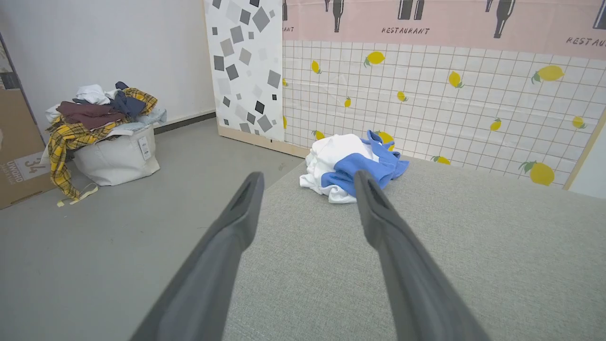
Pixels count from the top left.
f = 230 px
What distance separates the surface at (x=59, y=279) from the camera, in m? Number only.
0.667
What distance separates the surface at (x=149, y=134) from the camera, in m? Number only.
1.140
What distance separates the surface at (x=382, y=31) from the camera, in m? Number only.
0.921
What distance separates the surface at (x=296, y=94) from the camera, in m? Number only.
1.222
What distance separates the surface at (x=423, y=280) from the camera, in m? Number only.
0.060
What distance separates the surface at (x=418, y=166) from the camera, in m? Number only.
0.516
